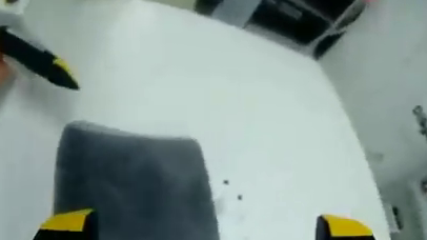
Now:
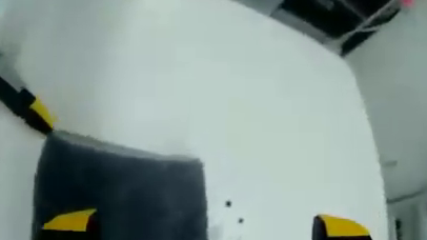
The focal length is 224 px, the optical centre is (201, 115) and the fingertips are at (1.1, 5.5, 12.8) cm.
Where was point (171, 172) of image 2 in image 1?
[173, 151]
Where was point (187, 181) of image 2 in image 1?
[188, 158]
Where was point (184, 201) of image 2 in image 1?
[187, 176]
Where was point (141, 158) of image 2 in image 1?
[145, 139]
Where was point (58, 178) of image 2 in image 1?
[73, 157]
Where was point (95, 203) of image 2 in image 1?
[107, 178]
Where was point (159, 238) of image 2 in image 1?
[166, 211]
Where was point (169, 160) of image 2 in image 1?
[170, 140]
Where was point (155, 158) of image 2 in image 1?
[157, 139]
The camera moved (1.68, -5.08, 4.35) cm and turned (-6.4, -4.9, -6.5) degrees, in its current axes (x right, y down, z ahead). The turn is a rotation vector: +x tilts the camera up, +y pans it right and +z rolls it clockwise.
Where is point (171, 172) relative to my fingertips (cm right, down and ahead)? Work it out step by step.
In image 1: (173, 151)
Lens distortion: small
Corrected for the turn = (173, 151) rotated by (6.4, 4.9, 6.5) degrees = (190, 123)
Shift in y = 123 - 172 = -49 px
Pixels from centre = 123 - 115 = 8 px
Depth = (focal length * move down - pixels from centre * move ahead) / shift = (224 * (-5.08) - 8 * 4.35) / (-49) = (-1137.92 - 34.8) / (-49) = -1172.72 / (-49) = 23.9 cm
Right of the camera ≈ -3.2 cm
Down from the camera ≈ 6.3 cm
Offset = (right, down, depth) - fingertips = (-3.2, 6.3, 23.9) - (1.1, 5.5, 12.8) = (-4.3, 0.8, 11.1) cm
Between the fingers? no
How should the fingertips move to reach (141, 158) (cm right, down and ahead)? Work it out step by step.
In image 1: (145, 139)
Lens distortion: small
Corrected for the turn = (145, 139) rotated by (6.4, 4.9, 6.5) degrees = (164, 108)
Shift in y = 108 - 158 = -50 px
Pixels from centre = 108 - 115 = -7 px
Depth = (focal length * move down - pixels from centre * move ahead) / shift = (224 * (-5.08) - (-7) * 4.35) / (-50) = (-1137.92 - (-30.45)) / (-50) = -1107.47 / (-50) = 22.1 cm
Right of the camera ≈ -6.2 cm
Down from the camera ≈ 4.5 cm
Offset = (right, down, depth) - fingertips = (-6.2, 4.5, 22.1) - (1.1, 5.5, 12.8) = (-7.3, -1.0, 9.3) cm
Between the fingers? no
